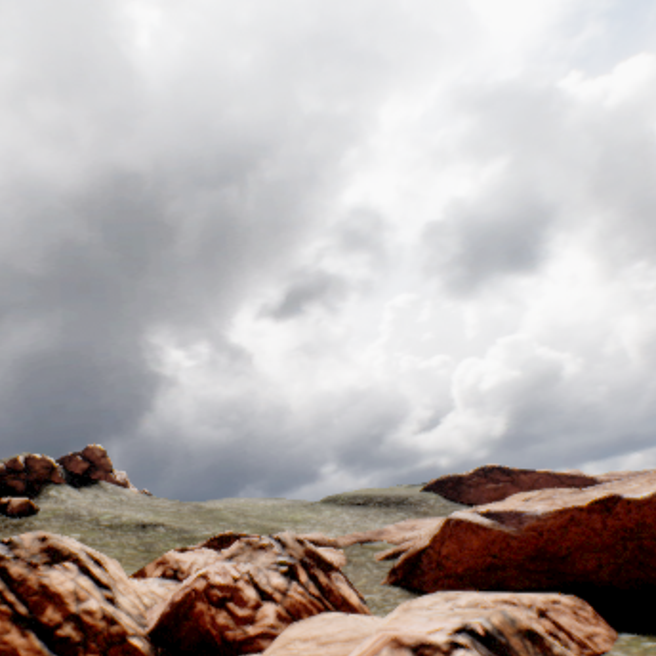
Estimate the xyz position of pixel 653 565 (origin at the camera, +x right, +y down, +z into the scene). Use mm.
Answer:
(22186, 16835, 46223)

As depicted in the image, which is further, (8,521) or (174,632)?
(8,521)

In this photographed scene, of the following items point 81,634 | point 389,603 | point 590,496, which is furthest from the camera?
point 590,496

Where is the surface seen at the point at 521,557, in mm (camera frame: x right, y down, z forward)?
(13619, 16982, 46800)

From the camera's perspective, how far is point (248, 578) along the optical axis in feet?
115

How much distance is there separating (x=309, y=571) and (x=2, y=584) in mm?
17806

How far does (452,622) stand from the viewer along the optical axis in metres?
18.5

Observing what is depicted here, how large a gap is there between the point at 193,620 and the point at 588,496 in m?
37.7

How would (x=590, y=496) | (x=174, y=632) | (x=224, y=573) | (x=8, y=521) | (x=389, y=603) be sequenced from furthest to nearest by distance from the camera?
(x=8, y=521), (x=590, y=496), (x=389, y=603), (x=224, y=573), (x=174, y=632)

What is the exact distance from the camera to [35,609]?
95.2 feet

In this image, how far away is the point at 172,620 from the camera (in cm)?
3113

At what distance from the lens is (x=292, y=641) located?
1161 inches

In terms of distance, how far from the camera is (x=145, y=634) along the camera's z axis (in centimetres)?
3157

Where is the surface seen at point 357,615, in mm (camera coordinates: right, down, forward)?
(1369, 16328, 34753)

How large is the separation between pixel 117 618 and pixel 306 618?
10.3m

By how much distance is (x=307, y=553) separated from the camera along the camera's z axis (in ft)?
137

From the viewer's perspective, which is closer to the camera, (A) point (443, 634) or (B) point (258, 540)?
(A) point (443, 634)

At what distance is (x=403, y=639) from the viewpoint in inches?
665

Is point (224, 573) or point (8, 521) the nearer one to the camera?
point (224, 573)

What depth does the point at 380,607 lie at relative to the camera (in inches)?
1727

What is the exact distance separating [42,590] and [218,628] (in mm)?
9461

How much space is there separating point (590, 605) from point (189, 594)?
90.1 feet

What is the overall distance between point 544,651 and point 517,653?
1.10 m
